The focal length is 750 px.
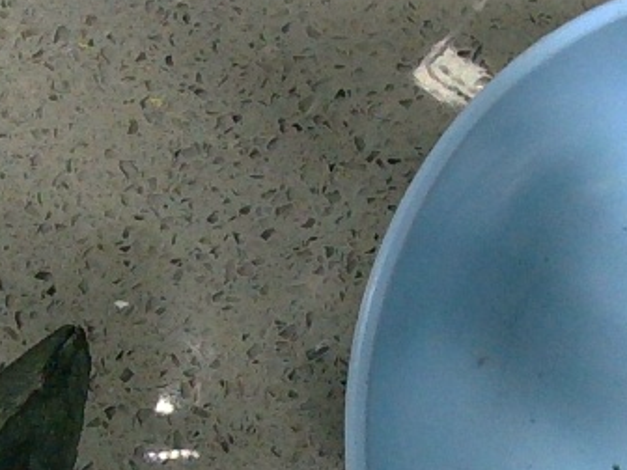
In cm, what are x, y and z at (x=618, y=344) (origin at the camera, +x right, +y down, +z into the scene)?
(6.4, 2.3, 15.6)

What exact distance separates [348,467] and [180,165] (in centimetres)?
7.9

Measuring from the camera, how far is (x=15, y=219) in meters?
0.148

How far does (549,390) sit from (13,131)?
0.396 feet

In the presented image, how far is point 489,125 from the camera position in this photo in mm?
101

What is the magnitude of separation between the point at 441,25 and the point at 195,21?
0.052m

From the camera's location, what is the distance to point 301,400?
0.151m

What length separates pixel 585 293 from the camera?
155mm

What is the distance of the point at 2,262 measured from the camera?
0.482 feet

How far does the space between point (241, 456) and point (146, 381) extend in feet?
0.079

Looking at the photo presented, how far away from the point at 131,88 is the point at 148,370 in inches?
2.24

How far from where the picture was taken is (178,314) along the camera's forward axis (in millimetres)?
150

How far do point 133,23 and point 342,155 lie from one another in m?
0.051

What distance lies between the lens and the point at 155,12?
15.3 cm

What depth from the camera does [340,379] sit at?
15.2 cm

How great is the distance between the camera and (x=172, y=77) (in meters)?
0.152

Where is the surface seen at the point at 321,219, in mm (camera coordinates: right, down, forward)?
(2, -3, 154)

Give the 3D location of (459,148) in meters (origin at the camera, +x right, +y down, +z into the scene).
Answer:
(0.019, -0.011, 0.096)
